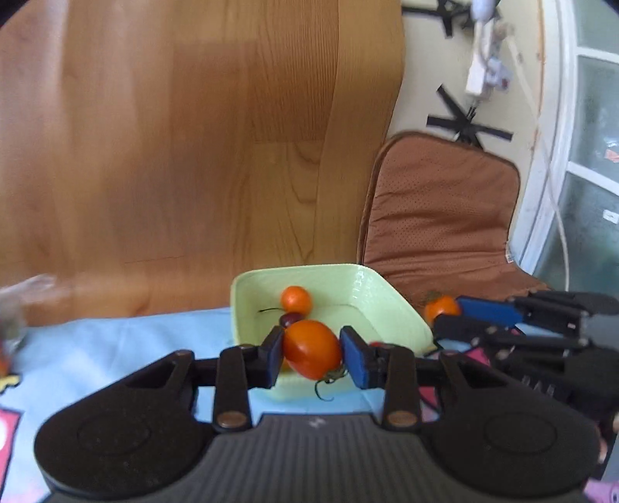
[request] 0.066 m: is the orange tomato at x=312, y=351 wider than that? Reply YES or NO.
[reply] NO
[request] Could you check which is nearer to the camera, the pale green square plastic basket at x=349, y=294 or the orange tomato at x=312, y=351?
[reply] The orange tomato is closer.
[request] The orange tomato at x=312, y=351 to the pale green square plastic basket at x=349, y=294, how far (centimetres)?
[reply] approx 23.0 cm
